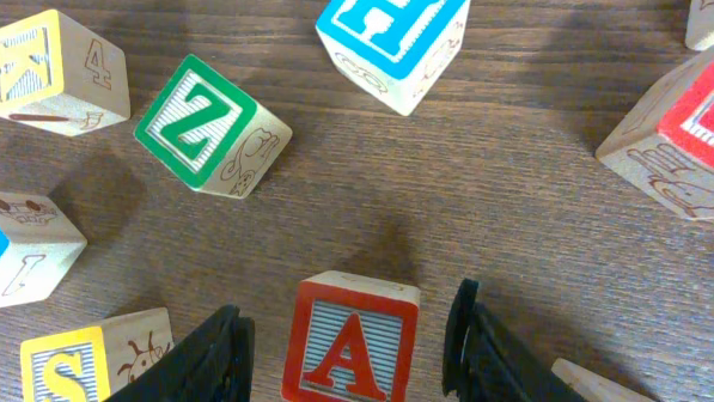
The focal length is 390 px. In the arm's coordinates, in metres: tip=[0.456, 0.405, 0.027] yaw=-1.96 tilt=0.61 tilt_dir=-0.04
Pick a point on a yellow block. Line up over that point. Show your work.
Yellow block: at (24, 48)
Going straight down, the gripper lands at: (327, 328)
Gap right in the image ≈ -0.106 m
Gap up in the image ≈ 0.084 m
Image right, in the arm's axes = (cos(yaw), sin(yaw)) = (cos(-1.96), sin(-1.96)) = (-0.379, -0.925)
Image up, in the arm's axes = (-sin(yaw), cos(yaw)) = (0.925, -0.379)
Move = gap right × image right + gap up × image up = -0.106 × (-0.379, -0.925) + 0.084 × (0.925, -0.379) = (0.118, 0.066) m
New position = tip + move = (0.456, 0.405) + (0.118, 0.066) = (0.574, 0.471) m
Length of the move = √(0.118² + 0.066²) = 0.135 m
Lined up before moving (within 0.02 m)? 0.135 ≥ 0.02, so no
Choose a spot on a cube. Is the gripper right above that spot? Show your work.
Cube: at (59, 86)
Going straight down, the gripper lands at: (327, 328)
Gap right in the image ≈ -0.089 m
Gap up in the image ≈ 0.069 m
Image right, in the arm's axes = (cos(yaw), sin(yaw)) = (cos(-1.96), sin(-1.96)) = (-0.379, -0.925)
Image up, in the arm's axes = (-sin(yaw), cos(yaw)) = (0.925, -0.379)
Move = gap right × image right + gap up × image up = -0.089 × (-0.379, -0.925) + 0.069 × (0.925, -0.379) = (0.098, 0.056) m
New position = tip + move = (0.456, 0.405) + (0.098, 0.056) = (0.554, 0.461) m
Length of the move = √(0.098² + 0.056²) = 0.113 m
Lined up (within 0.02 m)? 0.113 ≥ 0.02, so no
